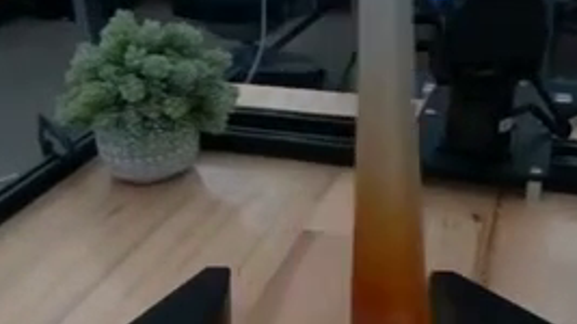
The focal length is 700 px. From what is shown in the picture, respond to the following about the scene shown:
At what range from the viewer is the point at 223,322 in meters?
0.092

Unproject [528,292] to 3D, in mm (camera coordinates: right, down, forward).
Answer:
(163, 89, 475)

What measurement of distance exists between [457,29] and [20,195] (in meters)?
0.405

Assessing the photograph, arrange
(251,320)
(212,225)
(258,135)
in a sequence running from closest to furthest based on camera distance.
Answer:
(251,320) → (212,225) → (258,135)

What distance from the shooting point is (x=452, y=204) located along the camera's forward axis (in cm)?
58.9

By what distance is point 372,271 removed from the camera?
9.0 cm

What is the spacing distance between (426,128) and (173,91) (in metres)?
0.230

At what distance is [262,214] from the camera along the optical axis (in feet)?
1.941

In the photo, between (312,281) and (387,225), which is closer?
(387,225)

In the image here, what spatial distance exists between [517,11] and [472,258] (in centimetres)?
20.1

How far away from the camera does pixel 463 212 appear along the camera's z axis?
0.577 meters

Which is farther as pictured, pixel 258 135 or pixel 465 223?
pixel 258 135

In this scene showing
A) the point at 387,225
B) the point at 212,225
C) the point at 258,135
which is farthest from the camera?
the point at 258,135

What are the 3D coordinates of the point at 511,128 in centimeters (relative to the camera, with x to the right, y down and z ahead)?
(19.8, -2.9, 62.8)

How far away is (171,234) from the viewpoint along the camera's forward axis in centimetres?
57.0

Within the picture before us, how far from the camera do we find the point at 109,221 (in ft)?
1.946

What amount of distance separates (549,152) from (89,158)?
0.437 meters

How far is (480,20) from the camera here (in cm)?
56.5

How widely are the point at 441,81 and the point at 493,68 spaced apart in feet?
0.158

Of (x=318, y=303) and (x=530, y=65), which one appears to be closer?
(x=318, y=303)

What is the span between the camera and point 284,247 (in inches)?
21.40

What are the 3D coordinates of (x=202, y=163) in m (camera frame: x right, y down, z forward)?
(-0.085, 0.002, 0.686)

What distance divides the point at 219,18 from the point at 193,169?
2.629 m
